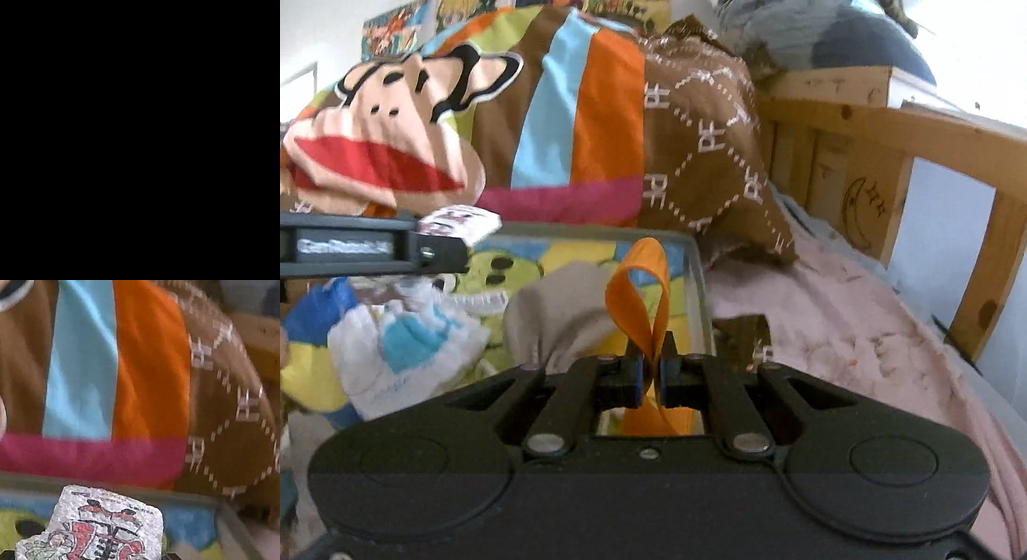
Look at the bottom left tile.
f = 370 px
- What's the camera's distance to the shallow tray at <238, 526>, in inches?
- Roughly 13.0 in.
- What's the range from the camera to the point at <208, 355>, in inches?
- Looks like 14.4 in.
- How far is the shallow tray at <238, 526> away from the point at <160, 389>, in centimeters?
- Roughly 14.6 cm.
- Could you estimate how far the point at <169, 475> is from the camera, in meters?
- That's 0.341 m.
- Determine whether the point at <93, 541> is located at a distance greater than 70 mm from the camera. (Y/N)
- Y
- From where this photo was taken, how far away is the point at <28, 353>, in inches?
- The depth is 12.0 in.
